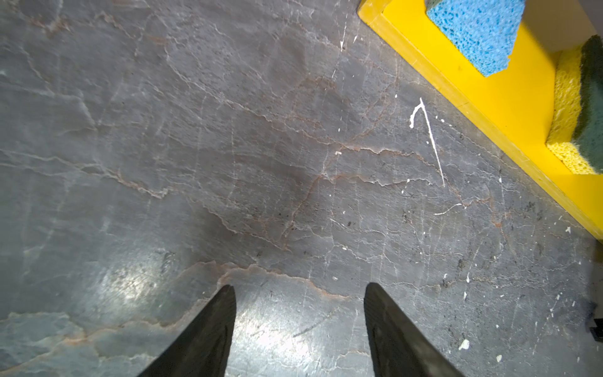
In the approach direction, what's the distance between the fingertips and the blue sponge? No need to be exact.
About 12 cm.

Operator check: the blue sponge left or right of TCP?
Right.

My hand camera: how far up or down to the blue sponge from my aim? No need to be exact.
Up 11 cm.

